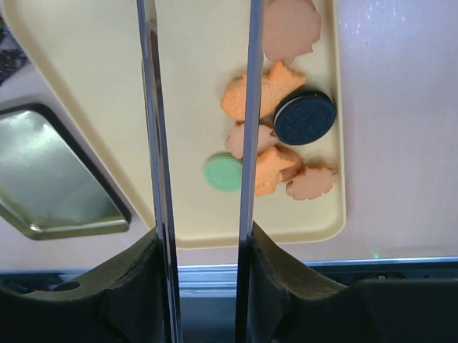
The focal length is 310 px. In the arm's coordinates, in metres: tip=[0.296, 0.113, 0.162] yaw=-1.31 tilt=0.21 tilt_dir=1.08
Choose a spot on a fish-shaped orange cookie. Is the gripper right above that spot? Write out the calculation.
Fish-shaped orange cookie: pixel (282, 81)
Spot straight below the gripper: (234, 111)
Gap right in the picture ≈ 0.033 m
Gap up in the picture ≈ 0.022 m
Picture right, in the arm's axes = (cos(yaw), sin(yaw)) = (cos(-1.31), sin(-1.31)) = (0.258, -0.966)
Picture up, in the arm's axes = (-sin(yaw), cos(yaw)) = (0.966, 0.258)
Move = gap right * picture right + gap up * picture up = 0.033 * (0.258, -0.966) + 0.022 * (0.966, 0.258) = (0.030, -0.026) m
New position = tip + move = (0.296, 0.113) + (0.030, -0.026) = (0.326, 0.087) m
Length of the move = sqrt(0.030^2 + (-0.026)^2) = 0.040 m
Lined up (within 0.02 m)? 0.040 >= 0.02, so no
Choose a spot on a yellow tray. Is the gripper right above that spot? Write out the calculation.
Yellow tray: pixel (80, 40)
Spot straight below the gripper: (234, 111)
Gap right in the picture ≈ -0.119 m
Gap up in the picture ≈ 0.044 m
Picture right, in the arm's axes = (cos(yaw), sin(yaw)) = (cos(-1.31), sin(-1.31)) = (0.258, -0.966)
Picture up, in the arm's axes = (-sin(yaw), cos(yaw)) = (0.966, 0.258)
Move = gap right * picture right + gap up * picture up = -0.119 * (0.258, -0.966) + 0.044 * (0.966, 0.258) = (0.012, 0.126) m
New position = tip + move = (0.296, 0.113) + (0.012, 0.126) = (0.308, 0.239) m
Length of the move = sqrt(0.012^2 + 0.126^2) = 0.127 m
Lined up (within 0.02 m)? 0.127 >= 0.02, so no
